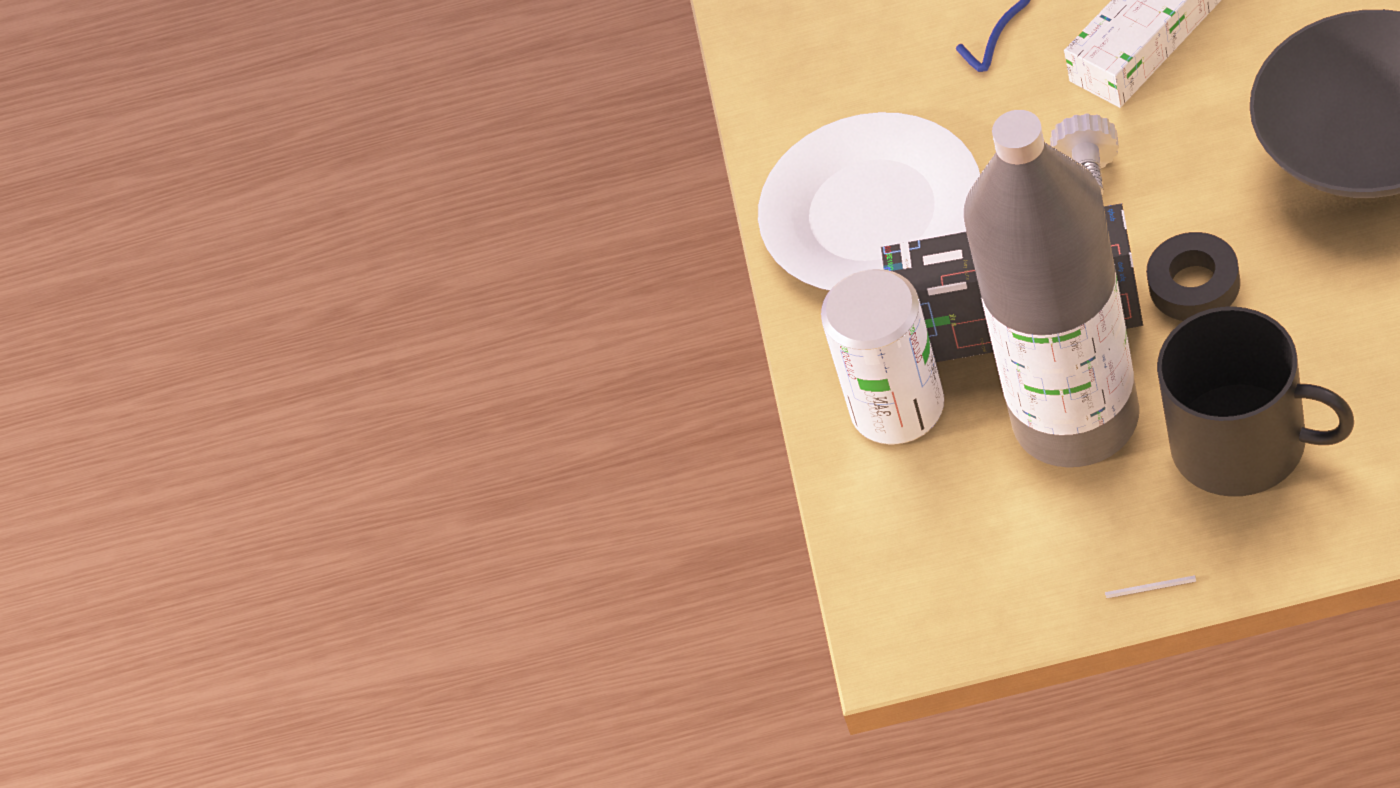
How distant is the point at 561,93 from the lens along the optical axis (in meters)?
3.688

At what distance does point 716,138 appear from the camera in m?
3.604

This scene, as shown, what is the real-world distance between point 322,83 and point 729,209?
21.10 inches

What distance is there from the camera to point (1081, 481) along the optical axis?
7.367ft

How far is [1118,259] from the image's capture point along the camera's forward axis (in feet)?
7.361

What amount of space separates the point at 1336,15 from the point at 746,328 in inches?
46.17

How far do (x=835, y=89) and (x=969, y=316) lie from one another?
281 millimetres

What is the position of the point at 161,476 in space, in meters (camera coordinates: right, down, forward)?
(-0.567, 0.087, 3.498)

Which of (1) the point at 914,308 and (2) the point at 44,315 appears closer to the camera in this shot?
(1) the point at 914,308

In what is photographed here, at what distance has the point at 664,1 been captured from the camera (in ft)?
12.251

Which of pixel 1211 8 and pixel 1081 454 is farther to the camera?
pixel 1211 8

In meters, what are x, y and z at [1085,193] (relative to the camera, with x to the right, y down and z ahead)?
(0.240, -0.125, 2.069)

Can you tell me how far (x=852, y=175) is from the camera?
2.432 meters

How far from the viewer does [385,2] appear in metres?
3.823

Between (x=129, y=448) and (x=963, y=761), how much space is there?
3.254ft

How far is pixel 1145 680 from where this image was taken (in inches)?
122.72

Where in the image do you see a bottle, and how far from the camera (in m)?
(1051, 298), 2.097 m

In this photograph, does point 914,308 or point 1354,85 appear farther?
point 1354,85
